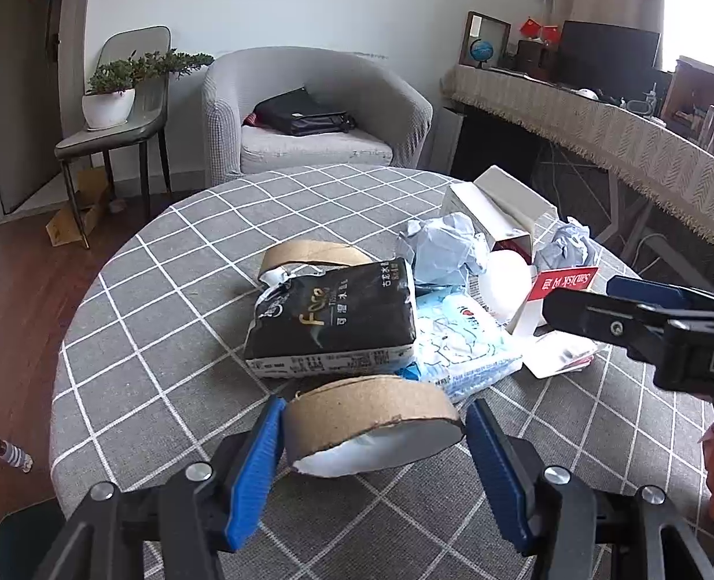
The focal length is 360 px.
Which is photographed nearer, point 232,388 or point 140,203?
point 232,388

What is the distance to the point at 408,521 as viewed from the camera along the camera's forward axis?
0.108 m

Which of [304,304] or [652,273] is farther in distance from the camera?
[652,273]

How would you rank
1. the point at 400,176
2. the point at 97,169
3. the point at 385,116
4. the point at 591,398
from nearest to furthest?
the point at 591,398 < the point at 400,176 < the point at 385,116 < the point at 97,169

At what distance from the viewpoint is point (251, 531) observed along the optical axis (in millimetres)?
67

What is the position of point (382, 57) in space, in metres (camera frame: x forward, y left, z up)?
(1.349, -0.097, 1.048)

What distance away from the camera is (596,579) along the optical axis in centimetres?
8.1

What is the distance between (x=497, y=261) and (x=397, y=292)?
0.271 feet

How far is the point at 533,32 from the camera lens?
1.257 meters

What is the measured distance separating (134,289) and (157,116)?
3.998ft

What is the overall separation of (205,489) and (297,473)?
62 millimetres

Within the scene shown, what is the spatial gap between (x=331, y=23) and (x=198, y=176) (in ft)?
2.972

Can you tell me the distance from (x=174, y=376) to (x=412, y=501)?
11.7cm

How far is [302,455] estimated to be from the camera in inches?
3.84

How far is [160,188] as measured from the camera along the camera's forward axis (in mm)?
1446

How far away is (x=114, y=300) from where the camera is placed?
0.179 meters

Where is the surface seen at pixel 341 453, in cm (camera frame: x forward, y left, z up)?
(12.0, 0.6, -5.9)

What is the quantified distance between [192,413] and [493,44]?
187.1cm

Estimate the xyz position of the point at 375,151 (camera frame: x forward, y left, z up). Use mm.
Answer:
(1049, -54, 431)

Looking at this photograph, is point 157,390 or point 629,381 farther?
point 629,381

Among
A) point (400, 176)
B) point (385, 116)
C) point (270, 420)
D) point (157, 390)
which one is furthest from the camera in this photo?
point (385, 116)

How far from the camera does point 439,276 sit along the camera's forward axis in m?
0.180

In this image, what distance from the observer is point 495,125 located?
4.441 feet
